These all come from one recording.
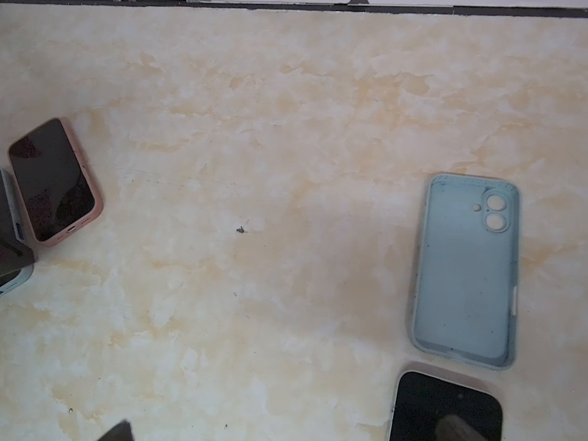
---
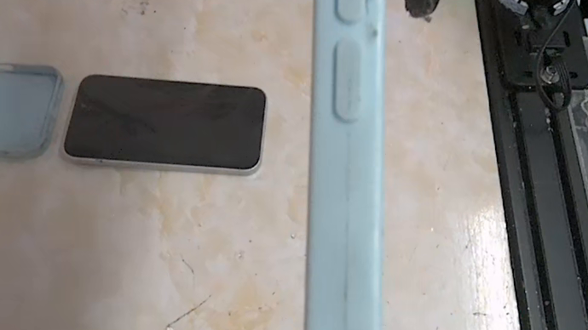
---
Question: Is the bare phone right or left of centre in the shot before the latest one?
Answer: right

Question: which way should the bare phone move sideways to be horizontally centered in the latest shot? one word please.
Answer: right

